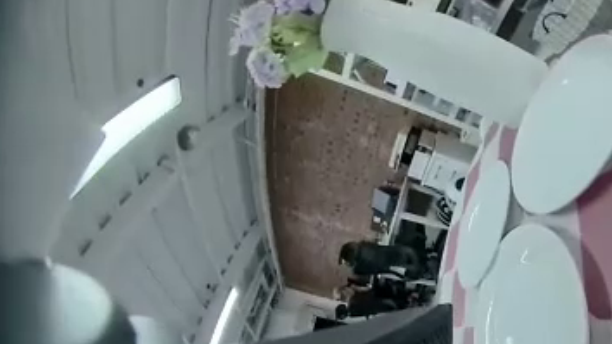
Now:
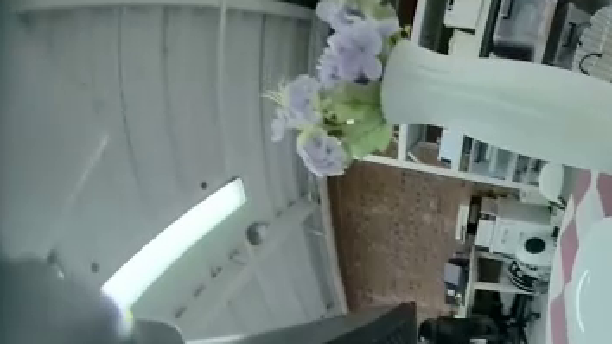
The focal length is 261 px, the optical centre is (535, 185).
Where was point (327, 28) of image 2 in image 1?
out of view
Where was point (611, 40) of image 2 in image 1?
[579, 5]
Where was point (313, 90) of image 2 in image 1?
[267, 15]
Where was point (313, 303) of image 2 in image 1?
[237, 217]
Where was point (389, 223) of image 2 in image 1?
[323, 141]
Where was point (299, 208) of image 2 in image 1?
[233, 114]
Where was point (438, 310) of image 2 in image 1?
[362, 235]
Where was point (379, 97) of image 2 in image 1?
[319, 27]
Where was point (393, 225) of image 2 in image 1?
[327, 144]
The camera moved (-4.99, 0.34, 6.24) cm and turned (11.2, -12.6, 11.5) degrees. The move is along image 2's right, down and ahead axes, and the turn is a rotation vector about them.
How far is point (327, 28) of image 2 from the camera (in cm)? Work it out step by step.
Match in image 1: out of view, so can't triangulate
Depth by eye ≈ 181.0 cm
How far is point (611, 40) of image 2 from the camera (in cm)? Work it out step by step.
Match in image 1: (579, 5)
Lens distortion: too large to triangulate
Depth by eye ≈ 106.2 cm
